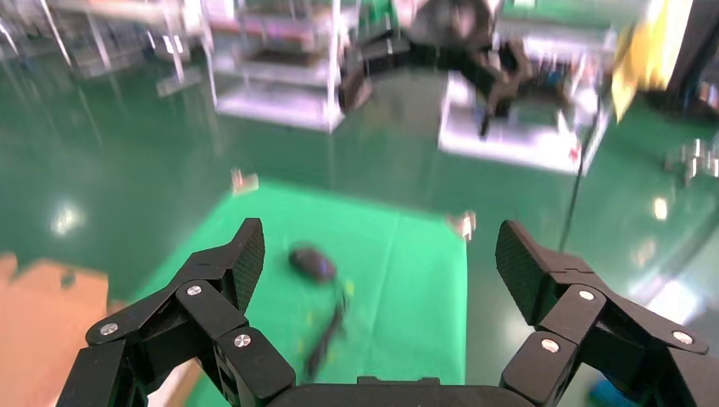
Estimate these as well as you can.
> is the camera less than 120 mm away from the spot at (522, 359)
yep
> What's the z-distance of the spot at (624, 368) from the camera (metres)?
0.097 m
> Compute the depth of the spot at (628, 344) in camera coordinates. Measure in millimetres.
94 mm
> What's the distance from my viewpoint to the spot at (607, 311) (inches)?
4.1 in
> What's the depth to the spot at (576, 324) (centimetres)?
9.2 cm
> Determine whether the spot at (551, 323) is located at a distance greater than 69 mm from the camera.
yep
